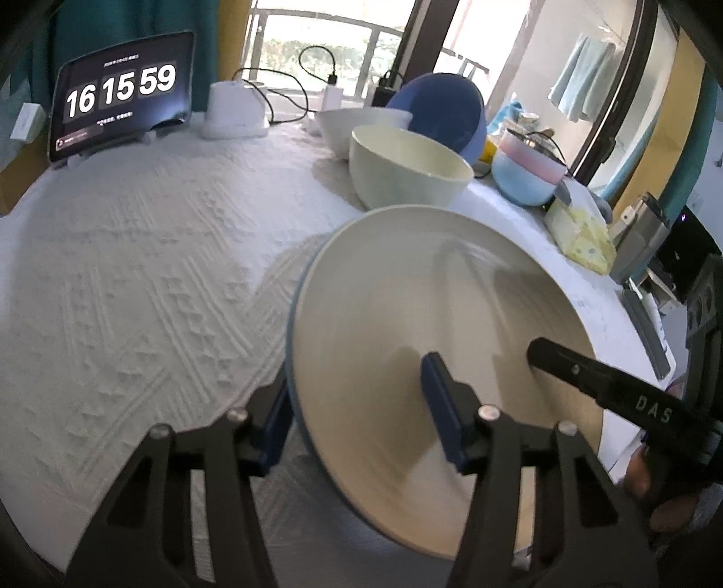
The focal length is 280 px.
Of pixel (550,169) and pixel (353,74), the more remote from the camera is pixel (353,74).
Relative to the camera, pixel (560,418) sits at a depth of 5.0 in.
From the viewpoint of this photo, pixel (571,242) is 11.8 in away.
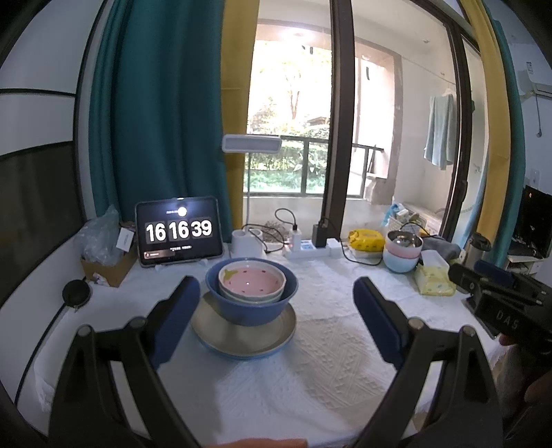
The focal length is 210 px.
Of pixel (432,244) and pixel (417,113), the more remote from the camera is pixel (417,113).
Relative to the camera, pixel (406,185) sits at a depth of 89.2 in.
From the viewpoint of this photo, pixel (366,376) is 10.4 in away.
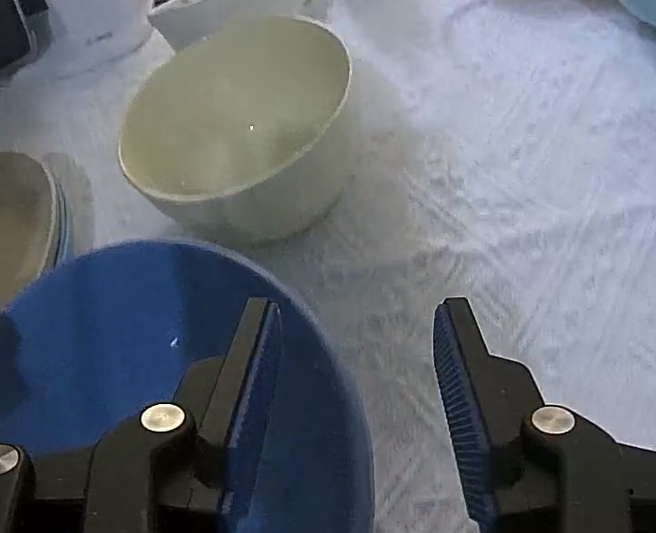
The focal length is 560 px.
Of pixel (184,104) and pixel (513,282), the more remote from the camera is pixel (184,104).
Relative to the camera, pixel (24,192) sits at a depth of 12.9 in.
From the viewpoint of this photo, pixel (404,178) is 11.0 in away.
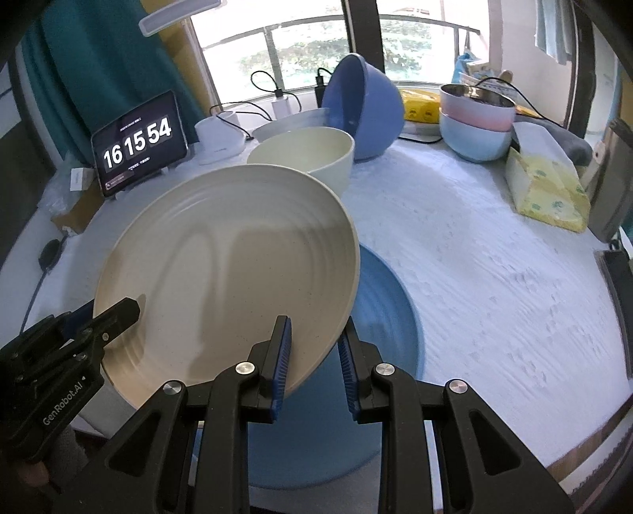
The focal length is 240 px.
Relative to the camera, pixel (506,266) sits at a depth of 6.9 in.
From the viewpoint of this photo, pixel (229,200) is 7.5 in away.
